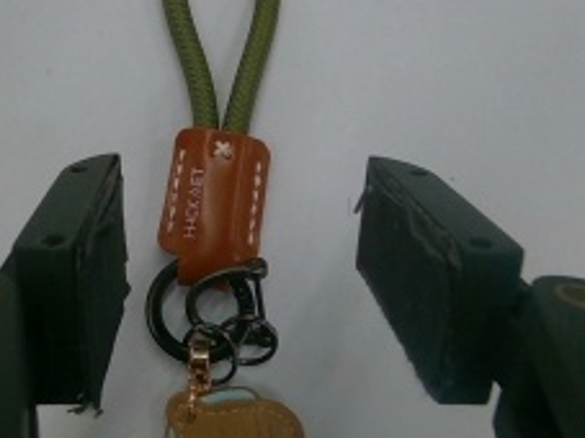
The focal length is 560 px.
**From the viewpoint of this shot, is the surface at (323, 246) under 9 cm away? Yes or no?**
No

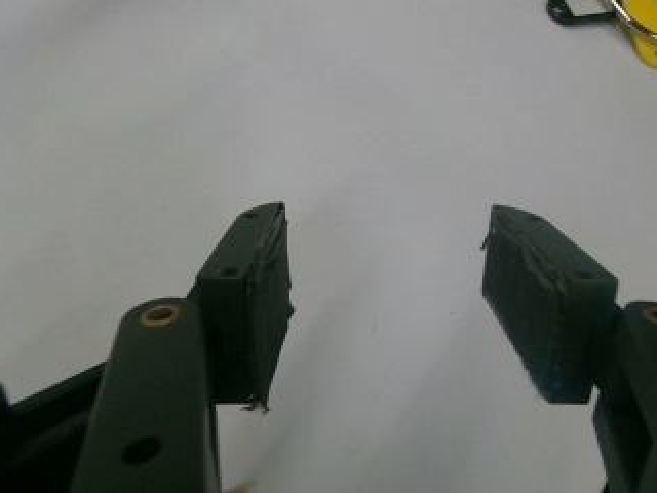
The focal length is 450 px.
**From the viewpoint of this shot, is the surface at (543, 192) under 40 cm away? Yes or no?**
Yes

